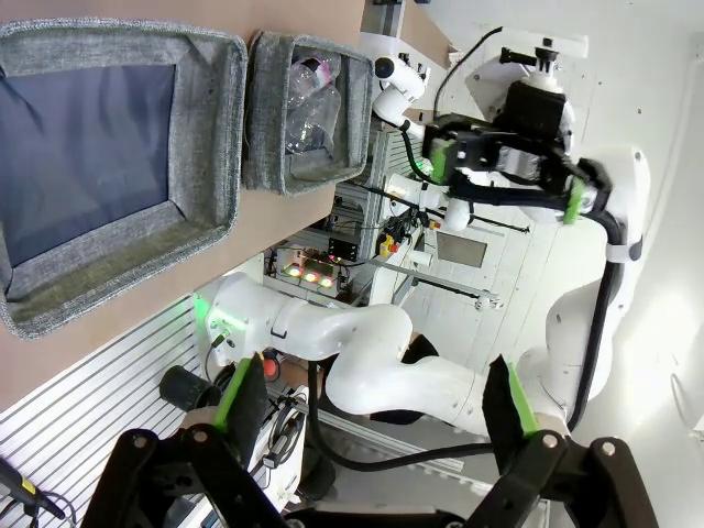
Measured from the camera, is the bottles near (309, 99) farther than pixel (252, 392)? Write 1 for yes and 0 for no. 1
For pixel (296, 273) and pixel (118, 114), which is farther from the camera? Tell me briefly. Probably pixel (296, 273).
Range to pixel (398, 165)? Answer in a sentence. The camera is 1.85 m from pixel (398, 165).
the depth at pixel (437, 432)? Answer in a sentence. It's roughly 3.33 m from the lens.
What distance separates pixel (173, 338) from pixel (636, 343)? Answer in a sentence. The distance is about 3.24 m.
